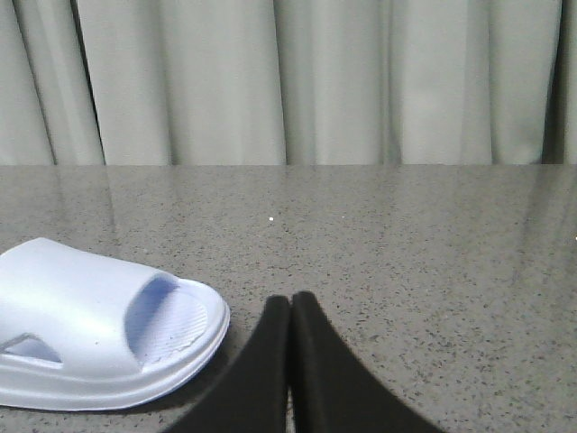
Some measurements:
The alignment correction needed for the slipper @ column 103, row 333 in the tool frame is 0.090 m left and 0.061 m down.
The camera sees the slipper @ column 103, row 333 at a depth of 0.214 m.
